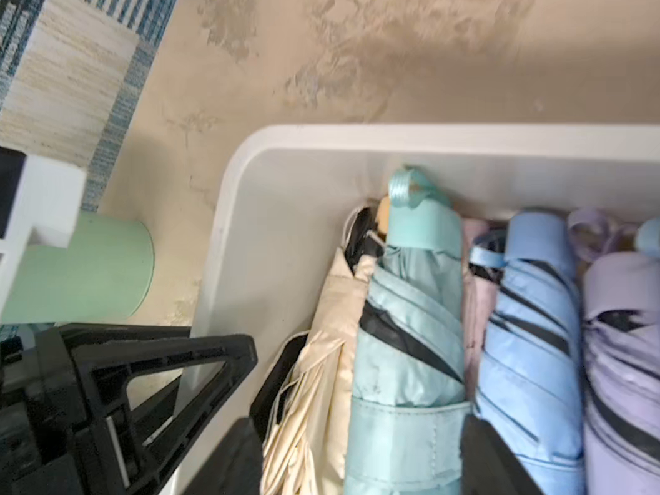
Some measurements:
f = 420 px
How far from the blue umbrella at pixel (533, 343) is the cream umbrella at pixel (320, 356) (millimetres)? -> Around 110 mm.
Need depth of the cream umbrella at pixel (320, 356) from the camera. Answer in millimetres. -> Around 239 mm.
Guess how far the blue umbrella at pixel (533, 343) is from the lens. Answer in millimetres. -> Around 185 mm.
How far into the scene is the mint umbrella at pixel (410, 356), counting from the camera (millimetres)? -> Around 192 mm.
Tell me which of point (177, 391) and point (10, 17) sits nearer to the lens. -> Point (177, 391).
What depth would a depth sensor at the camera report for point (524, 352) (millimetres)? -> Around 187 mm.
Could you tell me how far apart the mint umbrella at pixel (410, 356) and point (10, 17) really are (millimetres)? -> Around 549 mm.
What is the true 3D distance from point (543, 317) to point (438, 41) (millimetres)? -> Around 233 mm.
